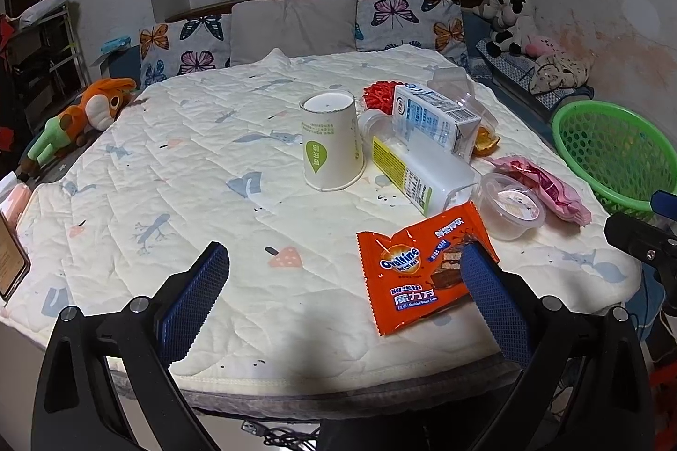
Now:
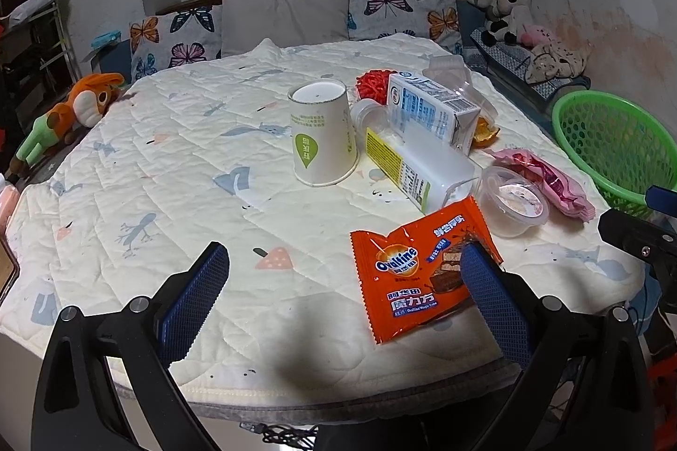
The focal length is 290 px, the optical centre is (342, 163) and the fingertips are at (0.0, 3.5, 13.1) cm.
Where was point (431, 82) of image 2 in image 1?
[435, 93]
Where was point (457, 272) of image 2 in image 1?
[456, 270]
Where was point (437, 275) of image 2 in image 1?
[437, 273]
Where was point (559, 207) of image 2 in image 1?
[555, 211]
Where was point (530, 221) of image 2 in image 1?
[527, 224]
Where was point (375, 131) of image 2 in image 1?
[381, 140]
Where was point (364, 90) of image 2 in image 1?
[371, 101]
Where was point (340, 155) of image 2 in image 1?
[348, 161]
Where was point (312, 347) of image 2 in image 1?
[320, 339]
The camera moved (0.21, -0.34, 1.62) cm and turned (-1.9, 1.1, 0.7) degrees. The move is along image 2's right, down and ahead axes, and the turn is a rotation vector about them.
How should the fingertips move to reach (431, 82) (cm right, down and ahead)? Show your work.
Match in image 1: (435, 93)
Lens distortion: small
With the camera's turn undone = (435, 93) rotated by (1.9, -1.1, -0.7) degrees = (429, 82)
Disparity in x = 429 - 431 = -2 px, too small to triangulate
Depth by eye: about 30.4 cm
Right of the camera: about 10.1 cm
Down from the camera: about -9.1 cm
From the fingertips = (right, down, depth) - fingertips = (10.1, -9.1, 30.4) - (0.0, 3.5, 13.1) = (10.1, -12.6, 17.3) cm
Between the fingers? no
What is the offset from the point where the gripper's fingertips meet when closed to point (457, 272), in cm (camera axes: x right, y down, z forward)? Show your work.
Match in image 1: (456, 270)
Lens distortion: noticeable, but triangulation still works here
With the camera's turn undone = (456, 270) rotated by (1.9, -1.1, -0.7) degrees = (450, 257)
Disparity in y = 257 - 272 = -15 px
Pixels from centre = 257 - 163 = 94 px
Depth = (focal length * move down - pixels from centre * move ahead) / disparity = (290 * (-0.34) - 94 * 1.62) / (-15) = (-98.6 - 152.28) / (-15) = -250.88 / (-15) = 16.7 cm
Right of the camera: about 7.4 cm
Down from the camera: about 7.0 cm
From the fingertips = (right, down, depth) - fingertips = (7.4, 7.0, 16.7) - (0.0, 3.5, 13.1) = (7.4, 3.5, 3.6) cm
Between the fingers? no
